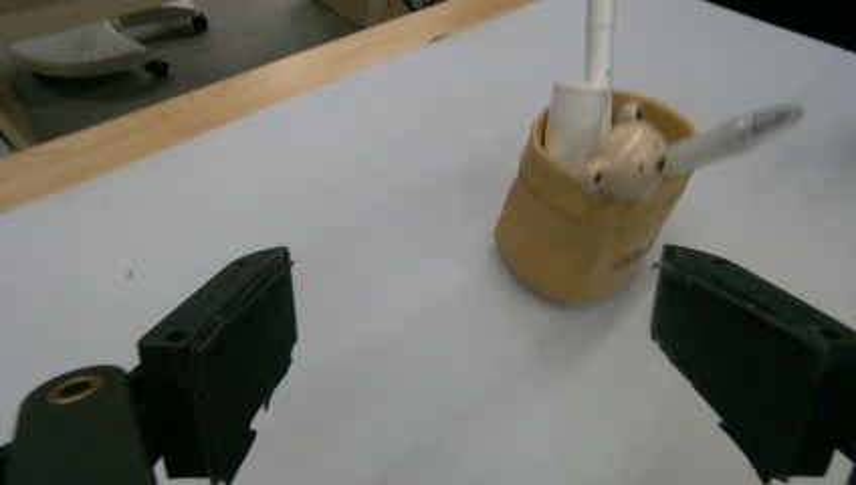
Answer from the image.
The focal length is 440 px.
<question>Width across the beige bear figurine, please. A rough figure will do.</question>
<answer>1 in</answer>
